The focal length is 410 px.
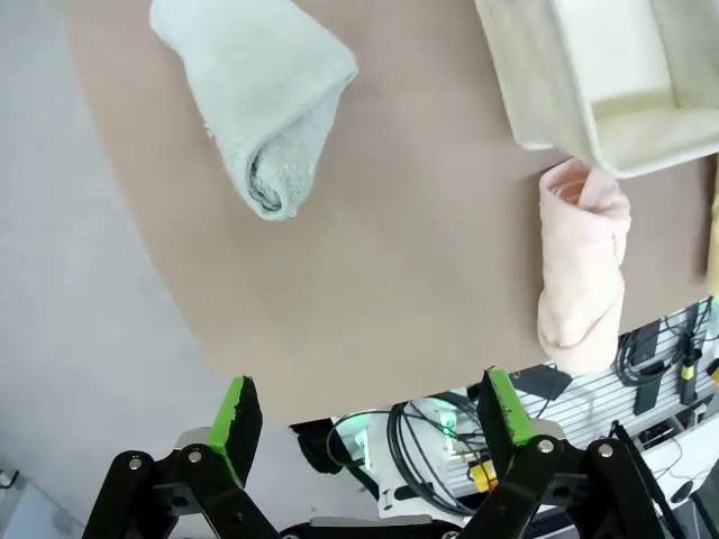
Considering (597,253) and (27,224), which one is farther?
(27,224)

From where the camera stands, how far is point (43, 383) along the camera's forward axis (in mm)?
1586

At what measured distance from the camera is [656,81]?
0.30 metres

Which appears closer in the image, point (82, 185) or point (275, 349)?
point (275, 349)

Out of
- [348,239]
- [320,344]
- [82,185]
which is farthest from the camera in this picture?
[82,185]

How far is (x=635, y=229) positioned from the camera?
1.276 ft

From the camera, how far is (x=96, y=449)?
1.82 meters

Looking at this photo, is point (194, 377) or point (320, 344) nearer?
point (320, 344)

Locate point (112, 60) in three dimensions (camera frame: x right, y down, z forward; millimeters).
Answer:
(-227, -197, 292)

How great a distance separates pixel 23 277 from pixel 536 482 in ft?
6.23

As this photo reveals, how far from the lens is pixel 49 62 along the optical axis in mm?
951

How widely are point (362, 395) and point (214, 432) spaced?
391 mm

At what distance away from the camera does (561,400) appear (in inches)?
27.97

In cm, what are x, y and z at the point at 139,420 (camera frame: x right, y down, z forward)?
(-105.1, 71.2, 167.7)

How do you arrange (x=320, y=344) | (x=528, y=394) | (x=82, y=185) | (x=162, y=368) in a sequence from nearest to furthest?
(x=320, y=344)
(x=528, y=394)
(x=82, y=185)
(x=162, y=368)

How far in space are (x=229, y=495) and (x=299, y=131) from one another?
0.16 metres

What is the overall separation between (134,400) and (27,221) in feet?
3.03

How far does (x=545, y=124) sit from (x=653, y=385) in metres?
0.76

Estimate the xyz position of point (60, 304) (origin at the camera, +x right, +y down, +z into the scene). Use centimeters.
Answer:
(-123.4, 13.3, 136.4)

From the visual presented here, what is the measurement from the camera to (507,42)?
274mm

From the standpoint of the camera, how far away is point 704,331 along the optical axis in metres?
0.65

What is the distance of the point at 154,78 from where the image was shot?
305 millimetres

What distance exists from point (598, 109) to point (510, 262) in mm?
182
